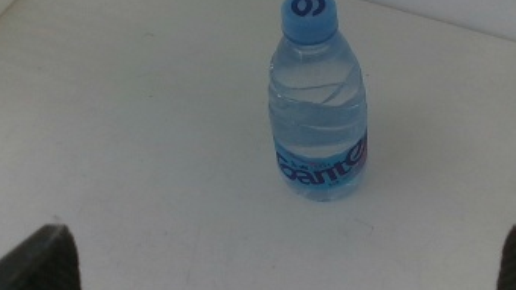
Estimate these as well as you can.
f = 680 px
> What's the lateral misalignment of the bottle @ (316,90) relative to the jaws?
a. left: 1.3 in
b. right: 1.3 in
b
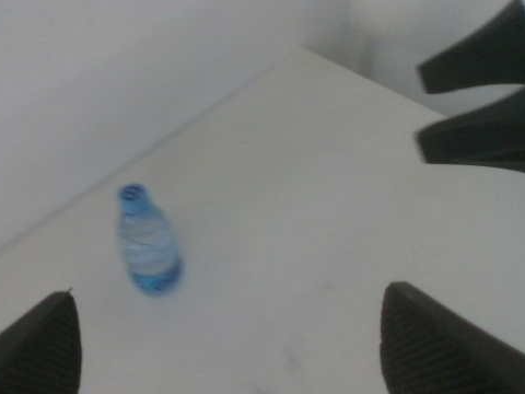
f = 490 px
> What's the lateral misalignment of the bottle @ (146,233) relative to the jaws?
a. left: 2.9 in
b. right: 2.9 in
a
